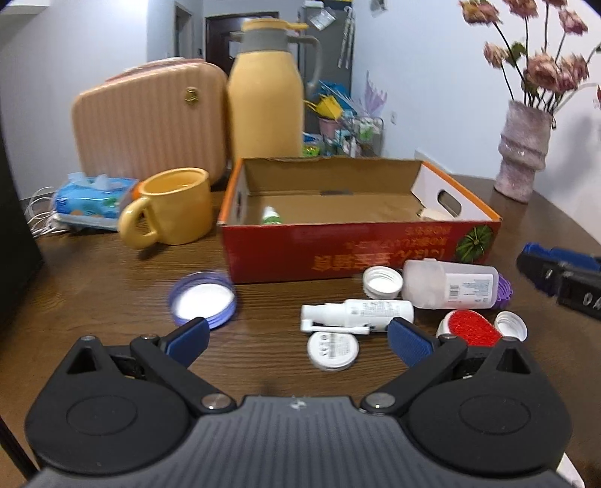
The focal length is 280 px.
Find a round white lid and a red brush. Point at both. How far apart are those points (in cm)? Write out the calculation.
Round white lid: at (332, 351), depth ≈ 21.4 cm
Red brush: at (471, 330), depth ≈ 19.9 cm
Offset across the image ≈ 12.0 cm
Depth offset = 21.4 - 19.9 = 1.5 cm
Straight-line distance = √(offset across the image² + depth offset²) = √(12.0² + 1.5²) = 12.1 cm
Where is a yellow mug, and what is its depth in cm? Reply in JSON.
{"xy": [169, 210], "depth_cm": 31.8}
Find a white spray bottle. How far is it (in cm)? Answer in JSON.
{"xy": [357, 314], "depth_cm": 22.6}
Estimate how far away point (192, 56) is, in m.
3.060
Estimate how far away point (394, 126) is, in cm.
172.4
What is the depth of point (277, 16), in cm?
326.0
